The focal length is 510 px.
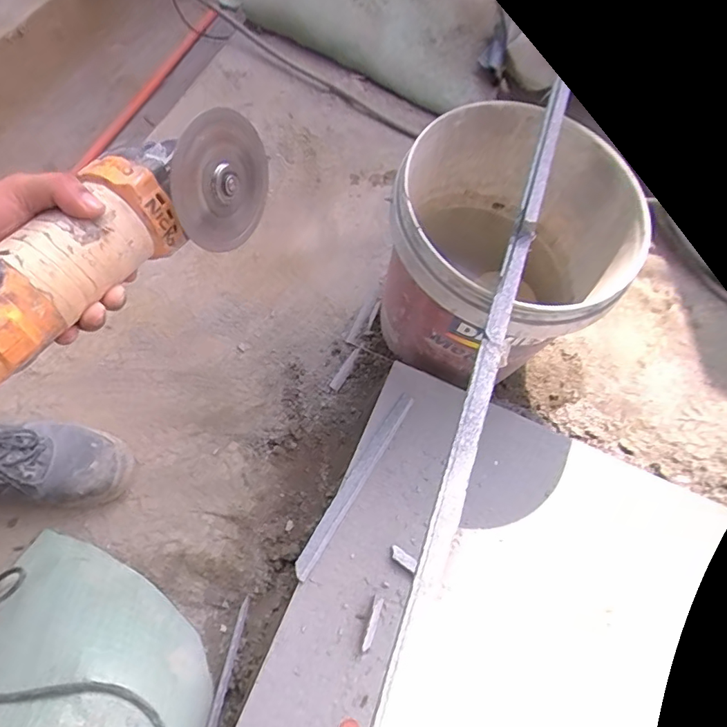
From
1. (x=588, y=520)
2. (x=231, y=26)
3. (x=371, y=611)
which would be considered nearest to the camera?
(x=371, y=611)

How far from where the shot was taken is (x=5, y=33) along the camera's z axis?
86.5 centimetres

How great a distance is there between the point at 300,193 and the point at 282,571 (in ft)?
2.086

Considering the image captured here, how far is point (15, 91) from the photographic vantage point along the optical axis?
942mm

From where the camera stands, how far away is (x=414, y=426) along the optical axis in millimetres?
674

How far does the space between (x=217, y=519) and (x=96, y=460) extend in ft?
0.572

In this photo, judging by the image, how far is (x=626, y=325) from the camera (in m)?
0.906

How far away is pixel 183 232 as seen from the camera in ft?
1.246

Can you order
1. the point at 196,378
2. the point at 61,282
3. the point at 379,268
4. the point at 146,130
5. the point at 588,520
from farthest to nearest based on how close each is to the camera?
the point at 146,130 > the point at 379,268 > the point at 196,378 > the point at 588,520 > the point at 61,282

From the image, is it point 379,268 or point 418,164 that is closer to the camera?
point 418,164

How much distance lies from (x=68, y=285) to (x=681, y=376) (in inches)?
36.30

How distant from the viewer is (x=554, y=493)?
65.8 centimetres

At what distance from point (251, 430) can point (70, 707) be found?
1.211ft

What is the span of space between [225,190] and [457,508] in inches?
11.65

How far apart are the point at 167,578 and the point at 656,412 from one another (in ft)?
2.586

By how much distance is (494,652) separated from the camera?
58.3 cm

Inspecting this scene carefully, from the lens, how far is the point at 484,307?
0.542 meters

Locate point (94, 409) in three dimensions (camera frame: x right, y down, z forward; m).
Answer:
(-0.391, 0.067, 0.741)

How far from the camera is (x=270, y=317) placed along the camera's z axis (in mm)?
825

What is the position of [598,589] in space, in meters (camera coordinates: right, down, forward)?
(0.286, 0.275, 0.619)

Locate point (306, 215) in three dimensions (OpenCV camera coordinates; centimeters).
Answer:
(-10.4, -26.9, 92.5)

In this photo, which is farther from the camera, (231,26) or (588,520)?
(231,26)
